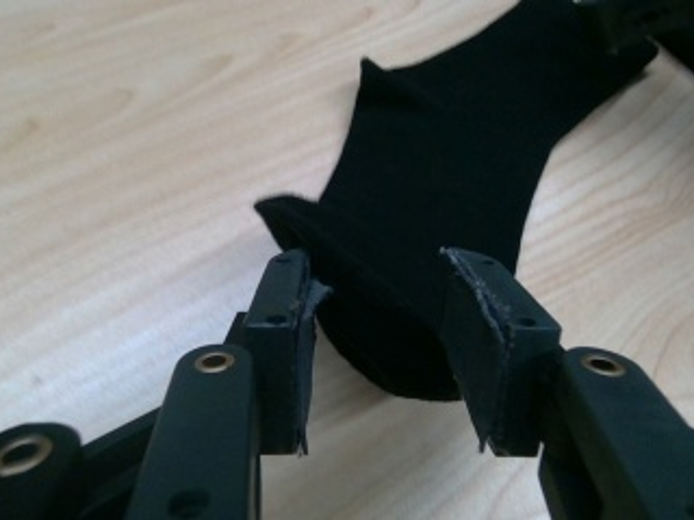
Not the pixel distance, the real one: how far is the sock at column 439, row 185 from pixel column 259, row 274? Measure in cm. Use a full sentence. Answer: A string stretched from the sock at column 439, row 185 to pixel column 259, row 274 would measure 8.4 centimeters.
What's the camera depth reading for pixel column 677, row 141? Measure in cm. Use a full sentence. Answer: From the lens, pixel column 677, row 141 is about 22.5 centimeters away.
What distance is the sock at column 439, row 185 from the camera at? Measure in cm. Use a full sentence. Answer: The distance from the camera to the sock at column 439, row 185 comes out to 20.0 centimeters.
Let me know the depth of pixel column 1, row 172. Measure in cm. Use a full sentence. Answer: From the lens, pixel column 1, row 172 is about 18.7 centimeters away.
Estimate the distance between the camera and pixel column 259, row 274. Measure in cm. Use a full sentence. Answer: From the lens, pixel column 259, row 274 is about 17.5 centimeters away.
How far does the camera sit from pixel column 536, row 427? Measure in cm. Use a full sentence. Answer: From where the picture was taken, pixel column 536, row 427 is about 7.8 centimeters away.
